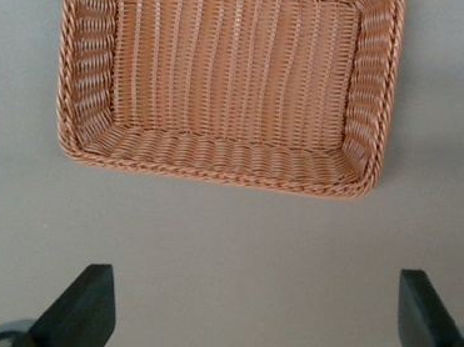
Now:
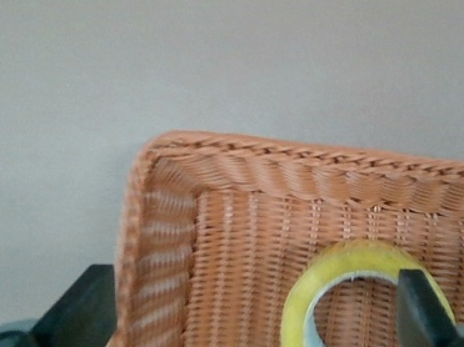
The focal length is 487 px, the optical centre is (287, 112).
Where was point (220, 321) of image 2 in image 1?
[137, 68]
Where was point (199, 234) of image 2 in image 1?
[119, 9]
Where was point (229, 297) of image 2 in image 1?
[143, 52]
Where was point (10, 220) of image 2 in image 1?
out of view
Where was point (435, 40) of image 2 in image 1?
out of view
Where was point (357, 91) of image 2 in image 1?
out of view
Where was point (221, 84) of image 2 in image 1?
out of view
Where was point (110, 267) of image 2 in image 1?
on the gripper
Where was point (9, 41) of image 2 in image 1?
out of view
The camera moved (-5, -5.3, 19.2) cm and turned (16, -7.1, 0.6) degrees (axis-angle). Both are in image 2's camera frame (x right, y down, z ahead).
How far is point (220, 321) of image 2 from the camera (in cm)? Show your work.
In image 1: (137, 68)
Lens distortion: small
With the camera's turn undone = (137, 68) rotated by (-16, 7.1, -0.6) degrees = (200, 206)
Shift in y = 206 - 321 = -115 px
Pixels from centre = 206 - 112 = 94 px
Depth = (focal length · move down - pixels from centre · move ahead) / shift = (487 · (-5.3) - 94 · 19.2) / (-115) = (-2581.1 - 1804.8) / (-115) = -4385.9 / (-115) = 38.1 cm
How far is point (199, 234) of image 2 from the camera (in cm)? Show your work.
In image 1: (119, 9)
Lens distortion: small
With the camera's turn undone = (119, 9) rotated by (-16, 7.1, -0.6) degrees = (186, 149)
Shift in y = 149 - 234 = -85 px
Pixels from centre = 149 - 112 = 37 px
Depth = (focal length · move down - pixels from centre · move ahead) / shift = (487 · (-5.3) - 37 · 19.2) / (-85) = (-2581.1 - 710.4) / (-85) = -3291.5 / (-85) = 38.7 cm
